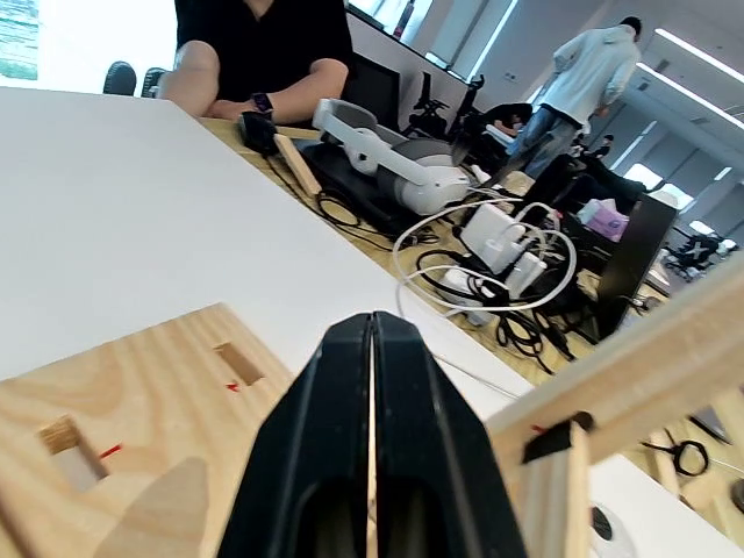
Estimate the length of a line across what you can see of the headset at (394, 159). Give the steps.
Actual span: about 29.5 cm
Endpoints: (313, 118), (465, 195)
Apparent span = sqrt((465 - 313)^2 + (195 - 118)^2) = 170 px
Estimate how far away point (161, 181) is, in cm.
37.2
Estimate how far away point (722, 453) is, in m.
0.524
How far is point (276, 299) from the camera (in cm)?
32.2
